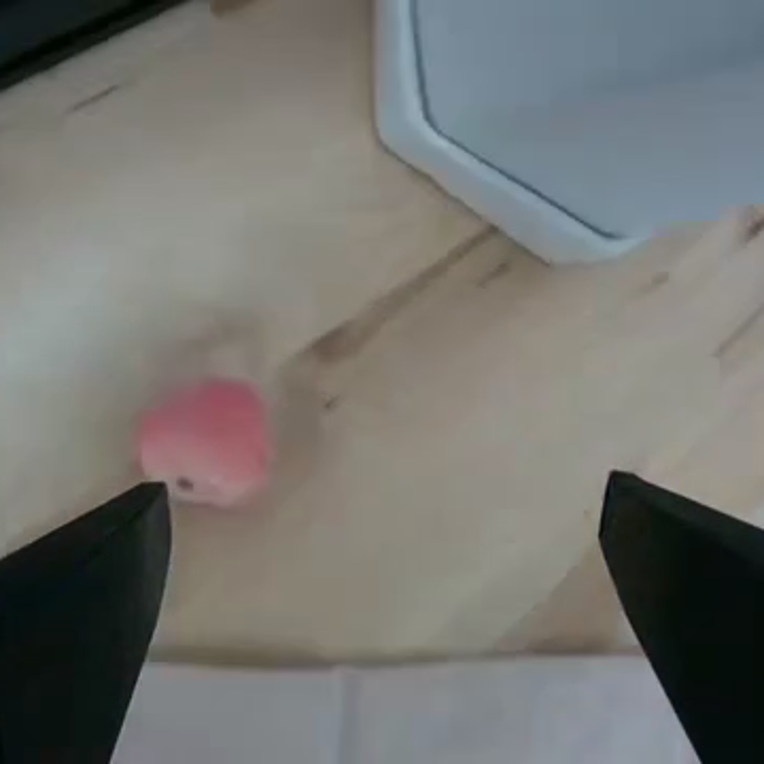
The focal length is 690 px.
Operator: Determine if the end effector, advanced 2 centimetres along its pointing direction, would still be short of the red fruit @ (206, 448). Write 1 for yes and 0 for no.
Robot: 1
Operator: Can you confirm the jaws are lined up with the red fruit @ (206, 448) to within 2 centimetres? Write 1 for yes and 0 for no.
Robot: 0
